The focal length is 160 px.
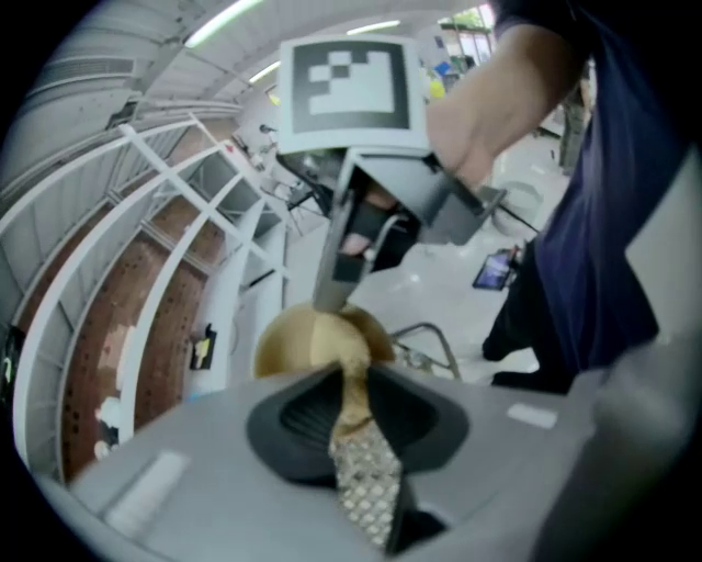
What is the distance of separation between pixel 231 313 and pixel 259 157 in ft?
9.819

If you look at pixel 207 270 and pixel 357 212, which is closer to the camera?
pixel 357 212

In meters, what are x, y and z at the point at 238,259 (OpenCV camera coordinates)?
(-0.858, -0.152, 1.106)

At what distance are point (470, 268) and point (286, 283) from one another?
1542 millimetres

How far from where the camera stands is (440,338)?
309 millimetres

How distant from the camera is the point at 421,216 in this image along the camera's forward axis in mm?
92

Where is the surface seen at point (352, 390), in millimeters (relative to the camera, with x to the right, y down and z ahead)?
(1, 62, 82)

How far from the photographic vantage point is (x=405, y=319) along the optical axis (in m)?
0.933

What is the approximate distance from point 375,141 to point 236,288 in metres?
1.136

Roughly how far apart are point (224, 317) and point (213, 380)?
0.348 meters

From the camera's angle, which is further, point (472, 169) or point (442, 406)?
point (472, 169)

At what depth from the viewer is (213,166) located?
1284 millimetres

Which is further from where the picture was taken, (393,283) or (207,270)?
(207,270)

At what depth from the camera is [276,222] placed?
2015mm

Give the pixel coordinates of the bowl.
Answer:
(312,343)

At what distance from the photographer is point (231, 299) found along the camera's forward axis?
0.863 m

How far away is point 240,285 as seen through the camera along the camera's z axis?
5.207 ft

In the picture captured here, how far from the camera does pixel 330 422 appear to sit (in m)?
0.067
